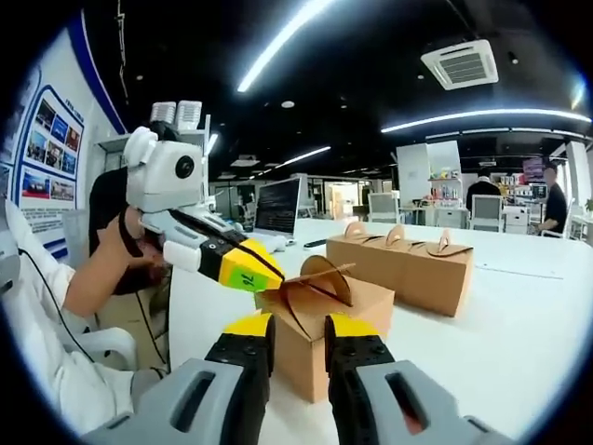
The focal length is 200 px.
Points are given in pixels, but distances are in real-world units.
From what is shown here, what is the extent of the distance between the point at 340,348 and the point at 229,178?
6029 millimetres

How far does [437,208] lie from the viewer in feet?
8.167

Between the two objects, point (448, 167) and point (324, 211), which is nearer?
point (448, 167)

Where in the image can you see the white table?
[520, 325]

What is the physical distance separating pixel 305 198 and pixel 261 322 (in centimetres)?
534.9

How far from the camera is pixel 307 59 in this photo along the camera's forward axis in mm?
1854

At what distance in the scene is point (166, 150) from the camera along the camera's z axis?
0.141 m

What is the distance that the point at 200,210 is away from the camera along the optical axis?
19.4 centimetres

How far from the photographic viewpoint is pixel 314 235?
89.1 centimetres

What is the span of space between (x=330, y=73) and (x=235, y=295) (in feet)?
9.554

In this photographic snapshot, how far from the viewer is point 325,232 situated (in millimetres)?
957

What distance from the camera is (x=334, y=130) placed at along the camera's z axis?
403.3 cm

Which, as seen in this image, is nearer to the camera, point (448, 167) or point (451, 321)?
point (451, 321)

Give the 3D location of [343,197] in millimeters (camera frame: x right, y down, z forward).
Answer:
(1311, -684, 5293)

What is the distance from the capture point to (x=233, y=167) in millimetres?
5379

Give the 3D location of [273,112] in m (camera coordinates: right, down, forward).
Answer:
(-0.437, -2.043, 3.209)

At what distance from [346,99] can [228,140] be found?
2.827 m

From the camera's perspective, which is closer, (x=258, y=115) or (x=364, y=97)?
(x=364, y=97)
